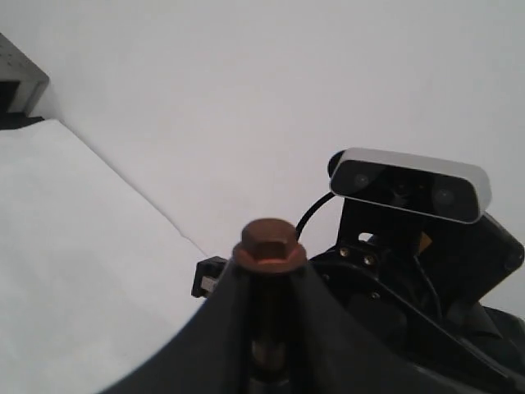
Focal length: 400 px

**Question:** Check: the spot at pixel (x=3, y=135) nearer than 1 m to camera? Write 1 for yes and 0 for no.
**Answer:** 1

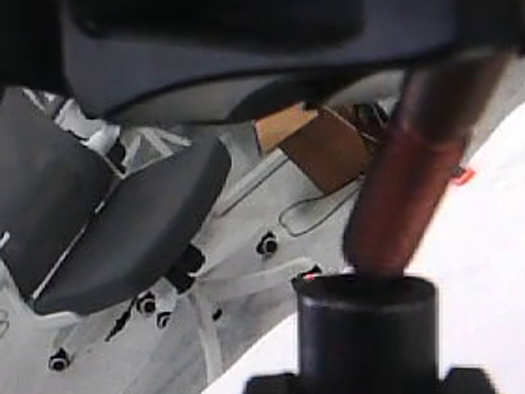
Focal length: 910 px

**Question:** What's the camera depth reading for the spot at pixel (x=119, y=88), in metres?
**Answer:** 0.127 m

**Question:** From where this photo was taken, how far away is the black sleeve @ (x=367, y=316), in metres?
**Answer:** 0.103 m

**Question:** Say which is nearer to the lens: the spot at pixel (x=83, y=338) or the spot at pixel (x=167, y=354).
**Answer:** The spot at pixel (x=167, y=354)

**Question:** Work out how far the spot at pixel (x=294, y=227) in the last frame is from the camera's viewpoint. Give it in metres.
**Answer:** 2.645 m

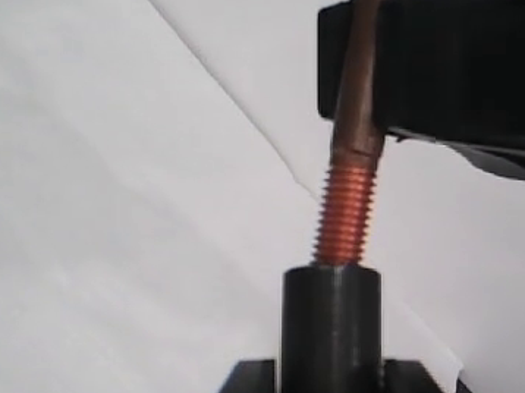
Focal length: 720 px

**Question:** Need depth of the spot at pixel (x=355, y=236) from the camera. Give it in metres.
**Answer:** 0.116 m

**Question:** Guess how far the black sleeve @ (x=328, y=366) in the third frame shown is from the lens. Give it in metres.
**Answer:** 0.108 m

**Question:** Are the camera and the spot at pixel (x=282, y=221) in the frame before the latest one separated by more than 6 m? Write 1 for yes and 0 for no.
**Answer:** 0

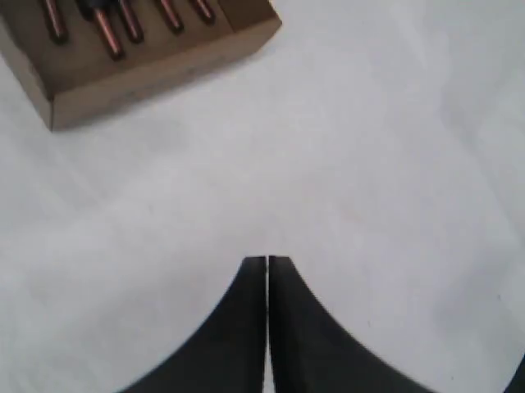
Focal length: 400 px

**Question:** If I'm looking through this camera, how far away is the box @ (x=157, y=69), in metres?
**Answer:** 0.221 m

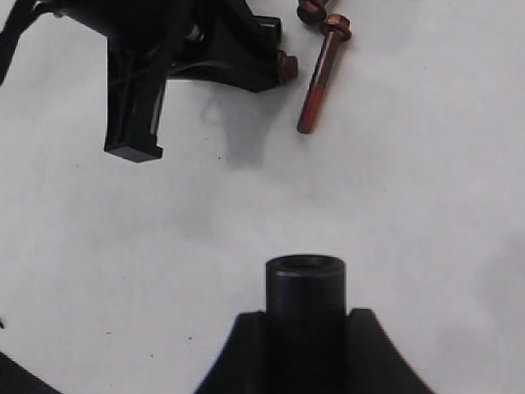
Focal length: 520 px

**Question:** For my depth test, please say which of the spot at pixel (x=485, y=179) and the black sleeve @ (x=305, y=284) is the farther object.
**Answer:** The spot at pixel (x=485, y=179)

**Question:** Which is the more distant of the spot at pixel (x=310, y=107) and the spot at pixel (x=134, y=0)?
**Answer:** The spot at pixel (x=310, y=107)

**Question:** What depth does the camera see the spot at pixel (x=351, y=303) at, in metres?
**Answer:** 0.288 m

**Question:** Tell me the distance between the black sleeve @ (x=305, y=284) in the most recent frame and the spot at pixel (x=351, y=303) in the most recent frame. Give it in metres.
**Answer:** 0.193 m

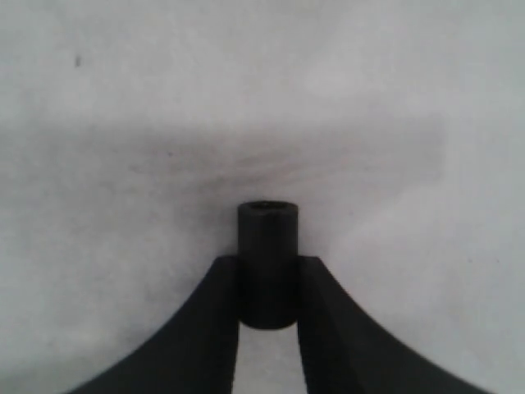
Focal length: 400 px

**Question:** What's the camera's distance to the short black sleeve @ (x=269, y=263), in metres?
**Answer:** 0.106 m

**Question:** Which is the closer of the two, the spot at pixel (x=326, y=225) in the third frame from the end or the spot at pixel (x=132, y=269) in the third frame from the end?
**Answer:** The spot at pixel (x=132, y=269) in the third frame from the end

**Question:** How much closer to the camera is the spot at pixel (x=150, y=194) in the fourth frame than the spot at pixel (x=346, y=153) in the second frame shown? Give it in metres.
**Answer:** 2.325 m

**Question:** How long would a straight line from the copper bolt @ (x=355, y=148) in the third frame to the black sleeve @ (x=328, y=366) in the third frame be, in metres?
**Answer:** 0.035 m

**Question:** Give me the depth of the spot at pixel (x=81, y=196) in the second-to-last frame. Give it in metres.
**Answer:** 0.346 m

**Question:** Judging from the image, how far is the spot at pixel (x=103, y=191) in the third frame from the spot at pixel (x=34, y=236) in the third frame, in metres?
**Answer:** 0.081 m

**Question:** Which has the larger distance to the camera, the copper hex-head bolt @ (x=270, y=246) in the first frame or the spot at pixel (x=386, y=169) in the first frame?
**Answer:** The spot at pixel (x=386, y=169) in the first frame

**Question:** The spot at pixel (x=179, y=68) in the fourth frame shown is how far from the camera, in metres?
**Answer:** 0.231 m

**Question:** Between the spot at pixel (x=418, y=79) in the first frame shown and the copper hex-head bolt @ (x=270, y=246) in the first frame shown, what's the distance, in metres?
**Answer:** 0.517 m

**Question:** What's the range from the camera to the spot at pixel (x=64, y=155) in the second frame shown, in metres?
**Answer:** 2.531 m

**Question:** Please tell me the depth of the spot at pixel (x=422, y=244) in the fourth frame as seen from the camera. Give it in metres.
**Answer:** 0.361 m

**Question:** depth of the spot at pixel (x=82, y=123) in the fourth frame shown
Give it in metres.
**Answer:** 0.235 m

